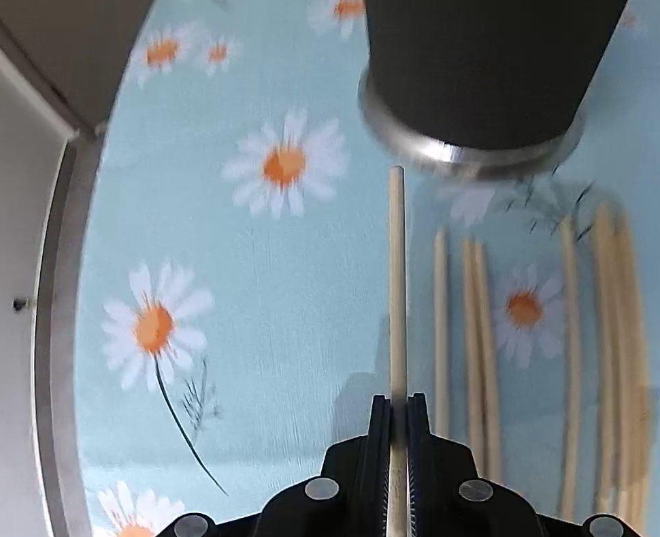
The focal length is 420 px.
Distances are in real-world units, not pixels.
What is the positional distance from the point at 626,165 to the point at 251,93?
0.714 ft

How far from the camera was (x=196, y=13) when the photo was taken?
0.288 meters

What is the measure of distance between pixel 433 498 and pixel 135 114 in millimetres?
282

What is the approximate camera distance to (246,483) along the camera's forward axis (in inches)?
6.40

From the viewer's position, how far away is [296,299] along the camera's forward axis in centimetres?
18.6

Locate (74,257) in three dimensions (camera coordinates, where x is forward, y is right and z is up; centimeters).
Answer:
(134.1, -94.6, 6.0)

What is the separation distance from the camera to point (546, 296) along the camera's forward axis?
16.5 cm

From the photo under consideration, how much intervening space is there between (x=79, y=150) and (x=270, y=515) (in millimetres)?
1925

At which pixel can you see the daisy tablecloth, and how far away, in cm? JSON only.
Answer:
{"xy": [237, 283], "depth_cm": 19.5}

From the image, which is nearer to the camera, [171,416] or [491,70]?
[491,70]

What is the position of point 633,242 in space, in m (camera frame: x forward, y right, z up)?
(0.164, 0.144, 0.016)

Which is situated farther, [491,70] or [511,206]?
[511,206]

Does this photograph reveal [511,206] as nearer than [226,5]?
Yes

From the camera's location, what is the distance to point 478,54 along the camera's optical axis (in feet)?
0.422

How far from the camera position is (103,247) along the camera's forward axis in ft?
0.719

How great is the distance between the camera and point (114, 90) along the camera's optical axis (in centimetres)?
140.1

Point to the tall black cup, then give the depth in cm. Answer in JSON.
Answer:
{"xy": [502, 5], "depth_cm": 10.5}

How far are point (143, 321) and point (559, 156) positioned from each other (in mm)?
225

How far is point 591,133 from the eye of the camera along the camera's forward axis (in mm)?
188
